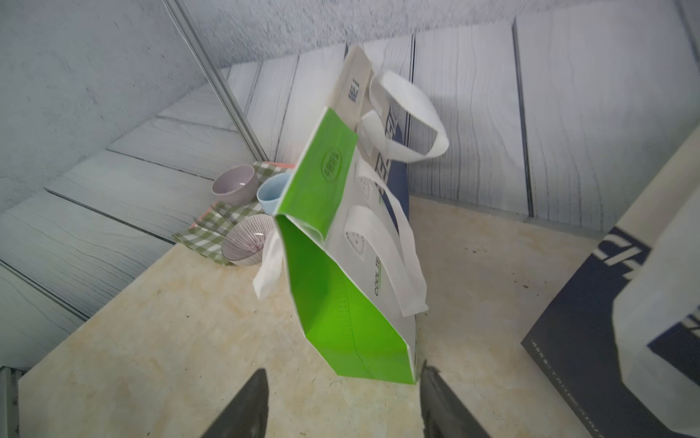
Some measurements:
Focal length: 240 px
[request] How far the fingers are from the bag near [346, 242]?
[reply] 71 millimetres.
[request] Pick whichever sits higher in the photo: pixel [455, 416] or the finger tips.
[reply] The finger tips.
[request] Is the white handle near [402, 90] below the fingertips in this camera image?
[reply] No.
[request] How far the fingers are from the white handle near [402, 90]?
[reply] 287 millimetres.
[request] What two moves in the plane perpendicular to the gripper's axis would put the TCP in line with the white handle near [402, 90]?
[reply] 63 millimetres right and 99 millimetres up.
